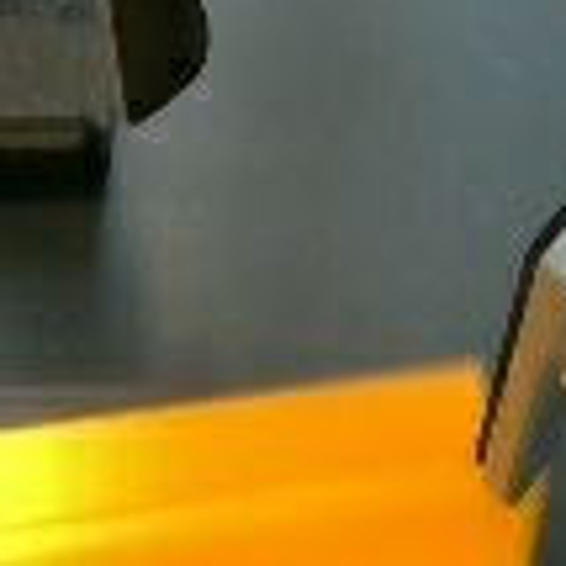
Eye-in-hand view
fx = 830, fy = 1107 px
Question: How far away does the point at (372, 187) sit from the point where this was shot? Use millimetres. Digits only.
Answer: 233

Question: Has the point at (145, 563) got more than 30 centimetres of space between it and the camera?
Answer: no

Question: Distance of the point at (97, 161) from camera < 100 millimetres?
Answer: no

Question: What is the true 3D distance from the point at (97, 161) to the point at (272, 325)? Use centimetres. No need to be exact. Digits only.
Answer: 6

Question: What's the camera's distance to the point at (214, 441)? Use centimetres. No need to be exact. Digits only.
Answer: 16

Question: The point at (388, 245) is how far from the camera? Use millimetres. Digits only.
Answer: 225

